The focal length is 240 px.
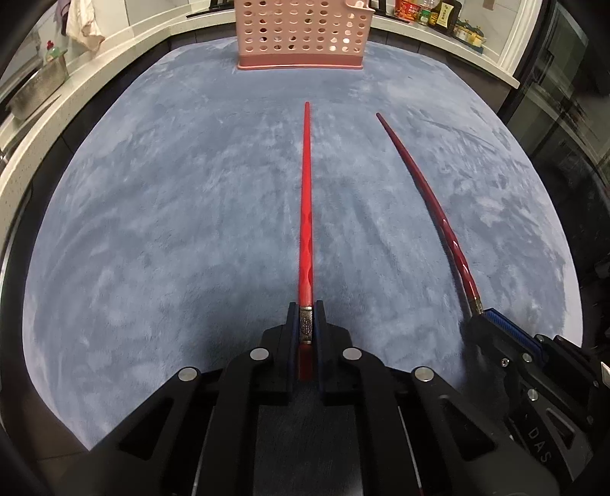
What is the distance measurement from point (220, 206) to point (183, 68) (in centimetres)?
32.7

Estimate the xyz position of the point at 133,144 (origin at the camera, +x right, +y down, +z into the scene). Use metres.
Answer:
(-0.182, -0.109, 0.180)

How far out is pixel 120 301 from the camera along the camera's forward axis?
0.390 feet

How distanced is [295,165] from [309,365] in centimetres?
13.8

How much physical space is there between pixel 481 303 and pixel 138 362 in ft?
0.73

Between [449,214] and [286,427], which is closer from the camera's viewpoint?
[286,427]

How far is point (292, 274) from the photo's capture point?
0.14m

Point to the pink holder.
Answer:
(300,34)

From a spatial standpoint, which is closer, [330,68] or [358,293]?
[358,293]

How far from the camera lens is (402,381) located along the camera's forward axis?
0.07 meters

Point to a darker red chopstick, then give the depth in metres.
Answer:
(426, 190), 0.166 metres

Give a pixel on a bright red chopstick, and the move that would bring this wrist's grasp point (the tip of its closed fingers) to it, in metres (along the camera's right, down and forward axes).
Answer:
(305, 213), offset (0.000, -0.057, 0.021)

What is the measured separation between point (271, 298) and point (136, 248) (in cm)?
10.4

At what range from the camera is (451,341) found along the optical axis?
0.12 m

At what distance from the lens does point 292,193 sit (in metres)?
0.16

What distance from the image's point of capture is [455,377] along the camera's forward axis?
0.363 feet

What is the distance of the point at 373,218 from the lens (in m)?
0.15

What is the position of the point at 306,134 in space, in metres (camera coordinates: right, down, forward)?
(0.001, -0.098, 0.187)

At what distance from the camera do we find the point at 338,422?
101 mm

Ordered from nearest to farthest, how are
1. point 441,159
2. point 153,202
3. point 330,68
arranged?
point 153,202, point 441,159, point 330,68
